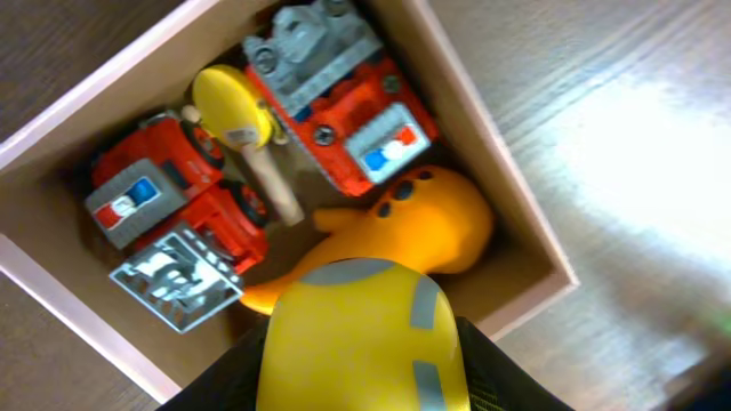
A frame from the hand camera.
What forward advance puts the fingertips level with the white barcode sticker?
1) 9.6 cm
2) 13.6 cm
2
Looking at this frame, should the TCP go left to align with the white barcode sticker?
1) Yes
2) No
1
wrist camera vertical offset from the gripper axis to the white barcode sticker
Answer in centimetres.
Up 1.5 cm.
